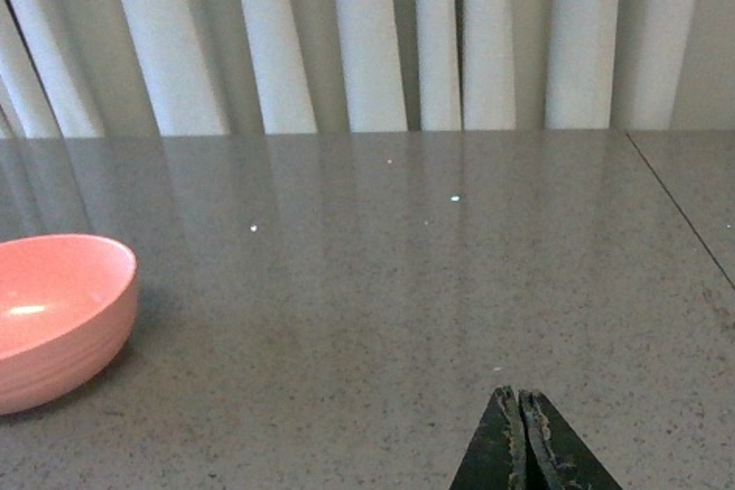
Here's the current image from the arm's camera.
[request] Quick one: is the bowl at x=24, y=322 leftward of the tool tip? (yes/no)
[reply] yes
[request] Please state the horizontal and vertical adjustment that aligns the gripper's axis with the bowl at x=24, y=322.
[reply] Move the gripper 27.2 centimetres to the left and 15.5 centimetres down.
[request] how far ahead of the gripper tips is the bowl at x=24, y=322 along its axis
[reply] 23.8 centimetres ahead.
